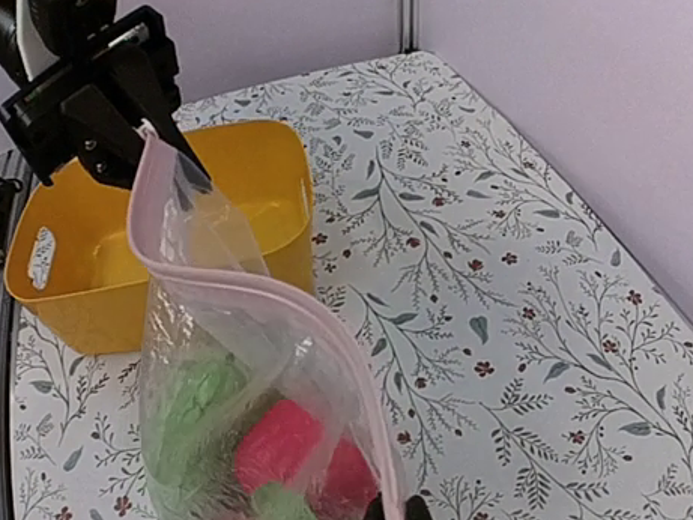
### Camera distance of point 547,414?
16.4 in, roughly.

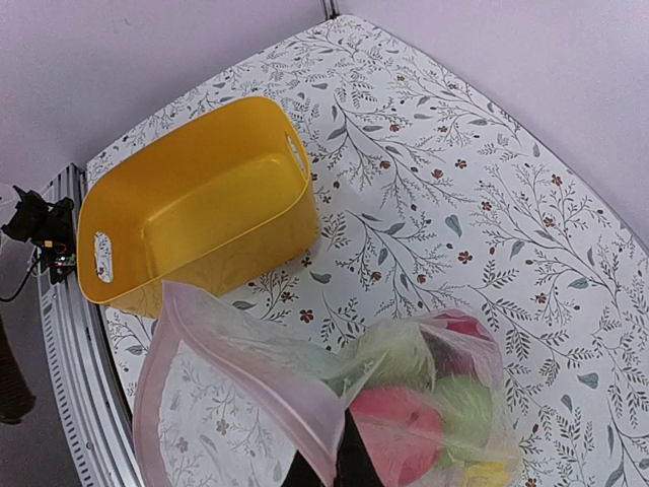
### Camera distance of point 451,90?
20.5 in, roughly.

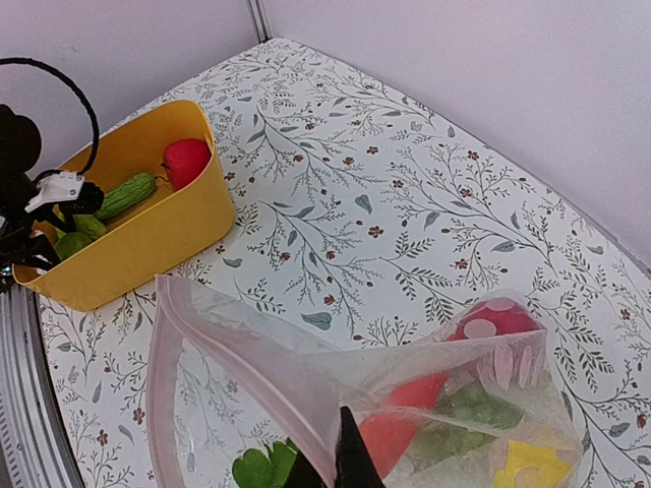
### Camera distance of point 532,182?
16.4 in, roughly.

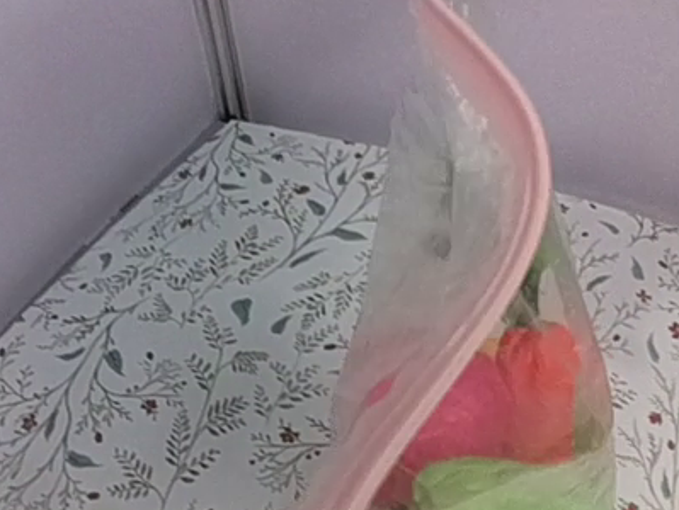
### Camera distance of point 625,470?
14.3 in, roughly.

